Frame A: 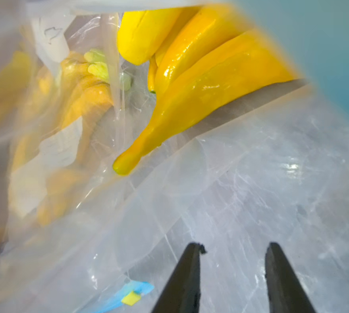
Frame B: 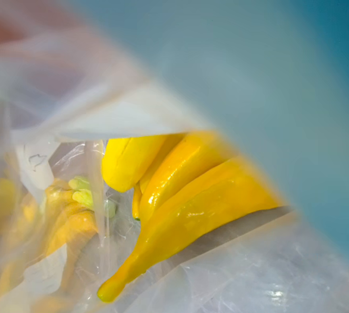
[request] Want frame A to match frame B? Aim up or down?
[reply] up
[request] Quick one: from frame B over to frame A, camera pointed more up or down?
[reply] down
